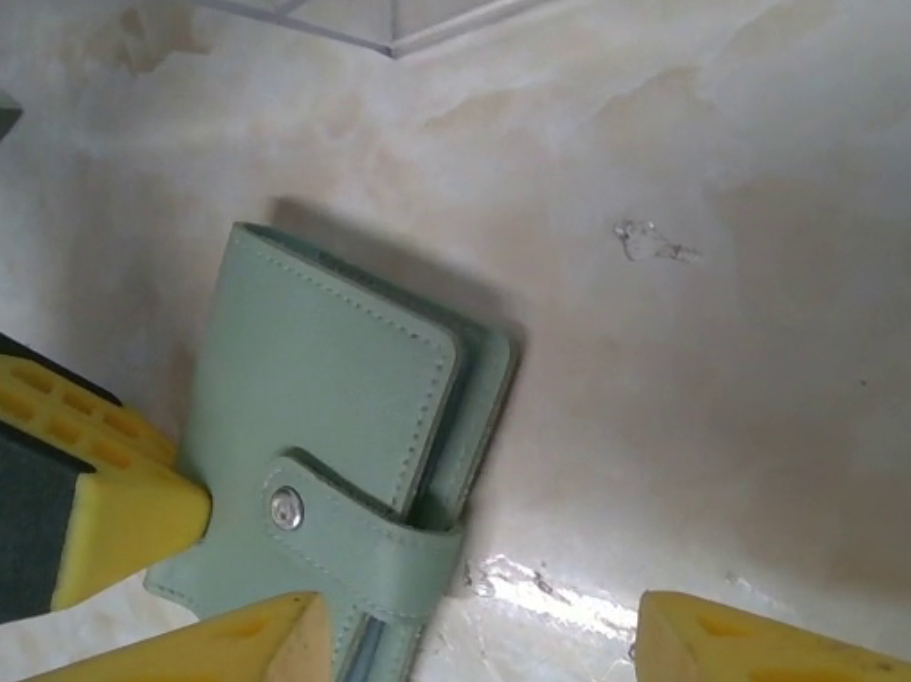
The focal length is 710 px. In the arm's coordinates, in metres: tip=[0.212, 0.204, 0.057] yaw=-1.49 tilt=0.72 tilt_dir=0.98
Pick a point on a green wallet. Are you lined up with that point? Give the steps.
Green wallet: pixel (348, 396)
Spot straight below the gripper: (624, 541)
Gap right in the image ≈ -0.055 m
Gap up in the image ≈ 0.027 m
Image right, in the arm's axes = (cos(yaw), sin(yaw)) = (cos(-1.49), sin(-1.49)) = (0.081, -0.997)
Image up, in the arm's axes = (-sin(yaw), cos(yaw)) = (0.997, 0.081)
Move = gap right × image right + gap up × image up = -0.055 × (0.081, -0.997) + 0.027 × (0.997, 0.081) = (0.022, 0.057) m
New position = tip + move = (0.212, 0.204) + (0.022, 0.057) = (0.234, 0.261) m
Length of the move = √(0.022² + 0.057²) = 0.061 m
Lined up (within 0.02 m)? 0.061 ≥ 0.02, so no
